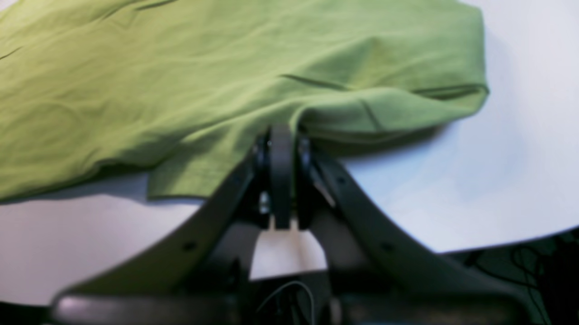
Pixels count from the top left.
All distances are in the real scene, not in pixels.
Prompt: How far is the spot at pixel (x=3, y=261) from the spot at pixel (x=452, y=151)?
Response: The direct distance between the spot at pixel (x=3, y=261) and the spot at pixel (x=452, y=151) works out to 12 in.

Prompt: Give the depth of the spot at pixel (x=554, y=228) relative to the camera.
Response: The distance between the lens and the spot at pixel (x=554, y=228) is 5 in.

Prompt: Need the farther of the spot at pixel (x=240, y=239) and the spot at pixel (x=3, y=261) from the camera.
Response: Of the spot at pixel (x=240, y=239) and the spot at pixel (x=3, y=261), the one with the larger depth is the spot at pixel (x=3, y=261).

